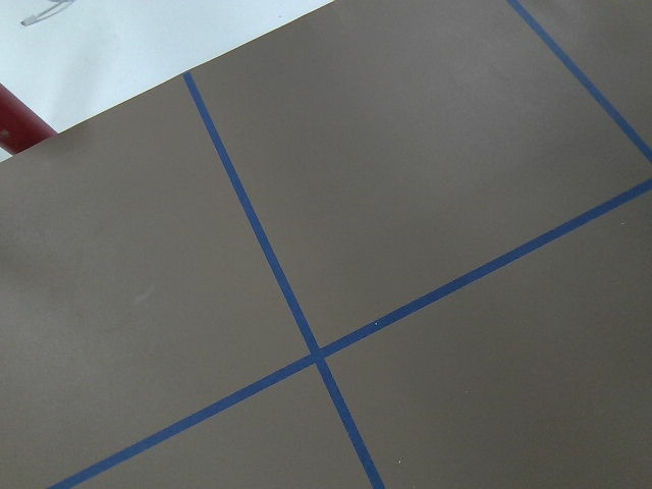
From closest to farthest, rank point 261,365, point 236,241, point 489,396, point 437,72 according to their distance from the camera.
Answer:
1. point 489,396
2. point 261,365
3. point 236,241
4. point 437,72

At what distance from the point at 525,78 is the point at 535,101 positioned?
32mm

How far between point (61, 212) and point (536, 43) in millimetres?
597

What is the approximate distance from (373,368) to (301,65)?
37.5 centimetres

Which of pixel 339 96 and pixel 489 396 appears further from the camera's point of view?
pixel 339 96

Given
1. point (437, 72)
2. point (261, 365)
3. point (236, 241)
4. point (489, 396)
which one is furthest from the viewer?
point (437, 72)

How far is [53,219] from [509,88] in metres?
0.555

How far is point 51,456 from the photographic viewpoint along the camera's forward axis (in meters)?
0.469

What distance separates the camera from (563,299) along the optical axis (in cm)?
45.8

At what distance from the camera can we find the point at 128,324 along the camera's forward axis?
0.505 m

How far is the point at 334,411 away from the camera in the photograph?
451 millimetres

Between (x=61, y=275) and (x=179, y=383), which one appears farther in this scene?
(x=61, y=275)

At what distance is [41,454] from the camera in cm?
47.1

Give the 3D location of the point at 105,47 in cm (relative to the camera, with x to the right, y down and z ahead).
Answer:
(-35.9, -32.5, 76.8)

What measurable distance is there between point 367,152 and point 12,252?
1.410ft

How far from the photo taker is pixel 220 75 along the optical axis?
1.966ft

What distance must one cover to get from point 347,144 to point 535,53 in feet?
0.805

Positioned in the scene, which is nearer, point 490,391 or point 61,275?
point 490,391

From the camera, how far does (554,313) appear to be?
454 millimetres

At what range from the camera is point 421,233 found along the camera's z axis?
49.8cm

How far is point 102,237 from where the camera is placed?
54.4 centimetres

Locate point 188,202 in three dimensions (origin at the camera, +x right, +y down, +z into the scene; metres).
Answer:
(-0.158, -0.051, 0.545)

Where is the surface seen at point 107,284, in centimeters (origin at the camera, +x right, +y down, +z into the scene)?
(-24.2, 4.2, 52.4)
